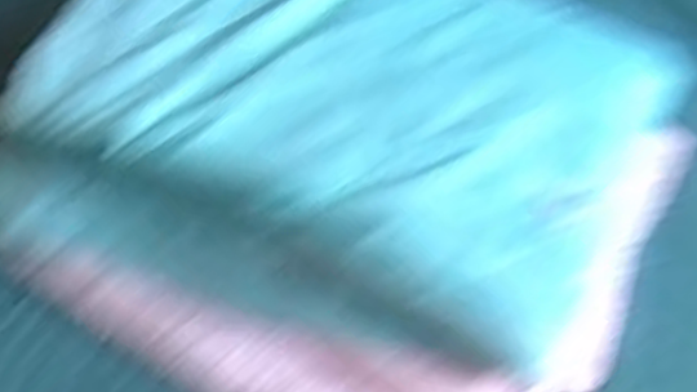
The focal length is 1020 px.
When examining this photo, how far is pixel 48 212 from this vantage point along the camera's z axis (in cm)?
79.8

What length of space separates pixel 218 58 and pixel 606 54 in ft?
1.017

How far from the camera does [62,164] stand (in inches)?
30.97

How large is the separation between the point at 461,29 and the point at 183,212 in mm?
259

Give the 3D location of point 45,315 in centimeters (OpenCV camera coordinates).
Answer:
(-24.1, 9.5, 79.7)

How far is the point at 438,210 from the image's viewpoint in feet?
2.397

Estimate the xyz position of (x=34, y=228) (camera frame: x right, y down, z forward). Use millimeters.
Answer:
(-252, 27, 800)

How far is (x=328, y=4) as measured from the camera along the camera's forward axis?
2.574ft

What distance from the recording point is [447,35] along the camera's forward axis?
802mm

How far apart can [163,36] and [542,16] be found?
0.303 m

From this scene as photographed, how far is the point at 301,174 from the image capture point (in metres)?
0.731

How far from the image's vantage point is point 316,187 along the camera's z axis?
0.732 m

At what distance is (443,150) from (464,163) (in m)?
0.017

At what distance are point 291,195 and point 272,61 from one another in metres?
0.103

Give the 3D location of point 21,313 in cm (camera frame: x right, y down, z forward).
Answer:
(-26.1, 9.5, 79.7)

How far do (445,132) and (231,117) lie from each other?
0.156 meters

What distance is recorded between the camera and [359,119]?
0.747 meters

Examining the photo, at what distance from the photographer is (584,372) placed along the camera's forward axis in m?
0.784
